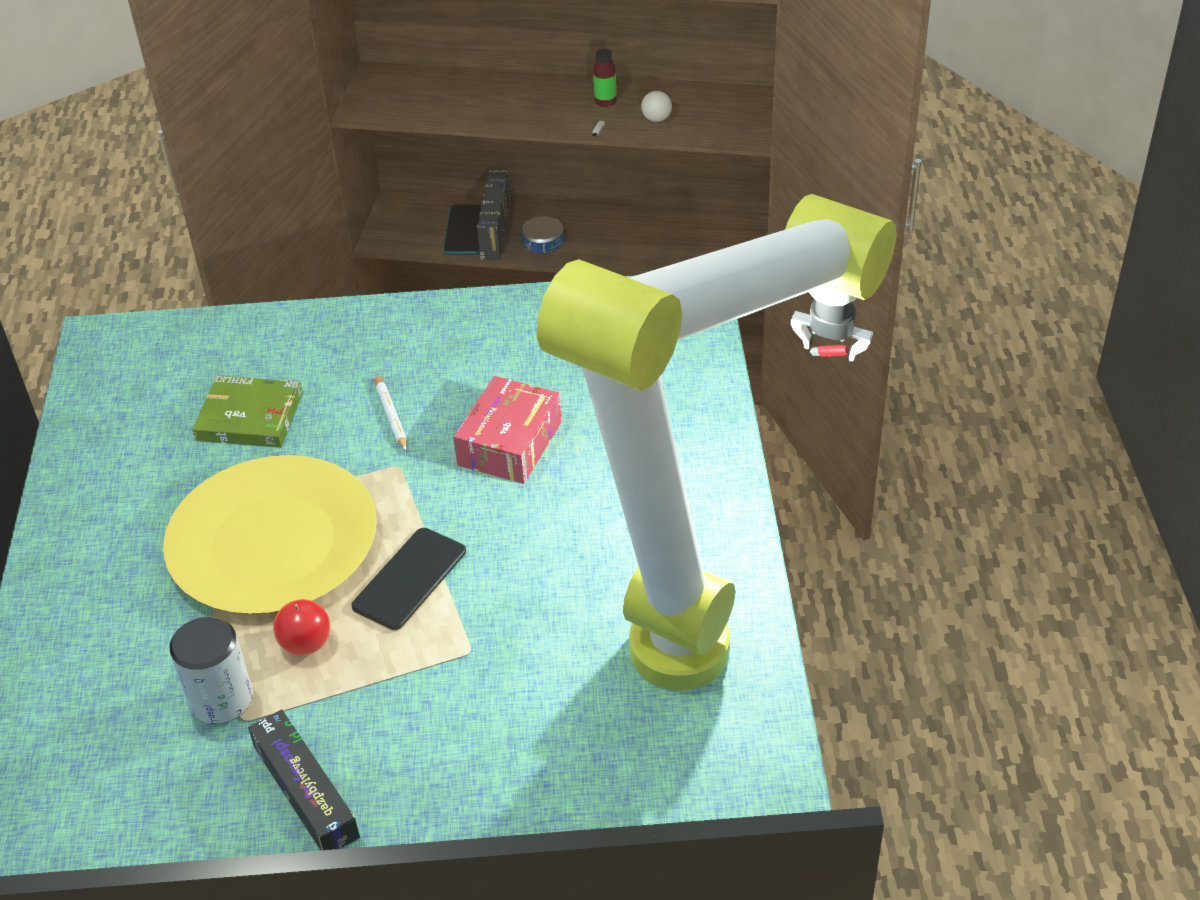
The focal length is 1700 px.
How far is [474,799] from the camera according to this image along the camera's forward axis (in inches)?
72.96

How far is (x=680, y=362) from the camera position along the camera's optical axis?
7.681ft

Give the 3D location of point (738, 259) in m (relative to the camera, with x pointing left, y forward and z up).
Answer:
(-0.133, 1.631, 0.183)

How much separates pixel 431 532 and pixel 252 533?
8.96 inches

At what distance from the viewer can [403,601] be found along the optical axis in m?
2.042

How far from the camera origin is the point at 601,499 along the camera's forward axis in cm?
216.4

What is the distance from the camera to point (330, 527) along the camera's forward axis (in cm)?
213.8

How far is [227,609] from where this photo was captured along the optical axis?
2025mm

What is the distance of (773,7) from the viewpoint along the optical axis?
3.137 meters

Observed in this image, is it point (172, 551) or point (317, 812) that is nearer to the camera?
point (317, 812)

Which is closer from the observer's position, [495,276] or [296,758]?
[296,758]

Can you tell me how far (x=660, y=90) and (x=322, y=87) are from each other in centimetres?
64.1

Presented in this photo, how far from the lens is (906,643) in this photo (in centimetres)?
309.5

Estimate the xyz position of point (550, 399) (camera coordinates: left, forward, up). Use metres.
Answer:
(0.065, 2.220, 0.066)

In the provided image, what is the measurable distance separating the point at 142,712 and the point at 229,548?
25.3cm

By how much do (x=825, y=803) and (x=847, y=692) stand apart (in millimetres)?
1206

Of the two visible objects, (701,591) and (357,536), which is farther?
(357,536)
